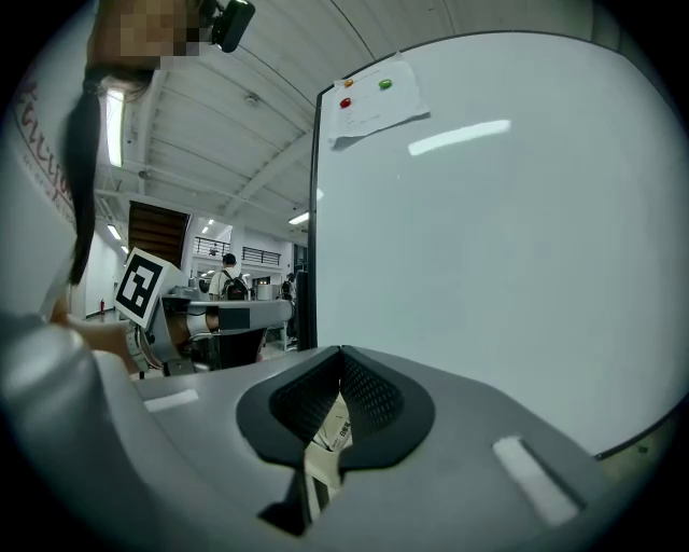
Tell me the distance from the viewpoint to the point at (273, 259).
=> 358.9 cm.
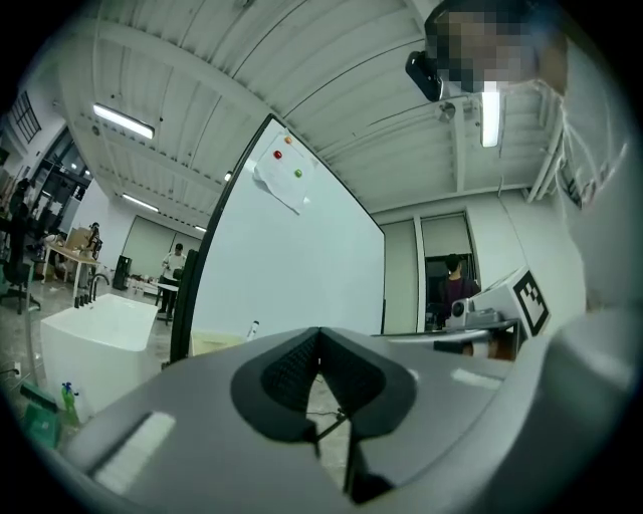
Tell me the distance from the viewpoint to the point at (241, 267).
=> 33.4 cm.
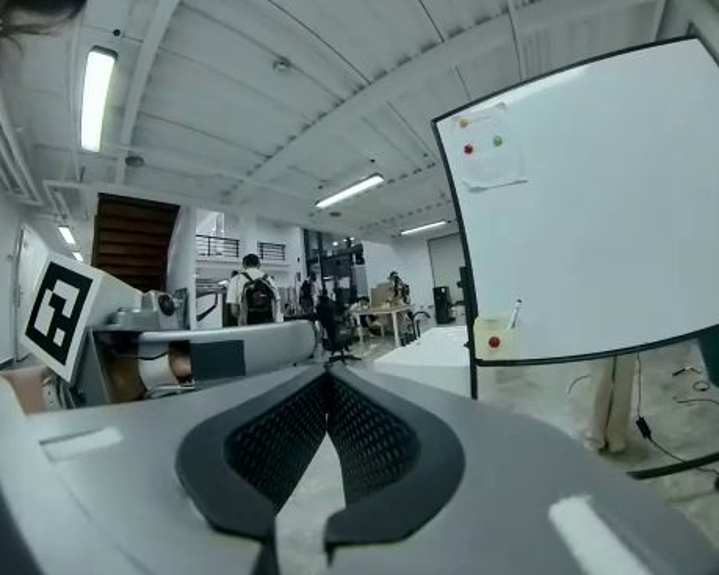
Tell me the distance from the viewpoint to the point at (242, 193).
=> 284.8 cm.
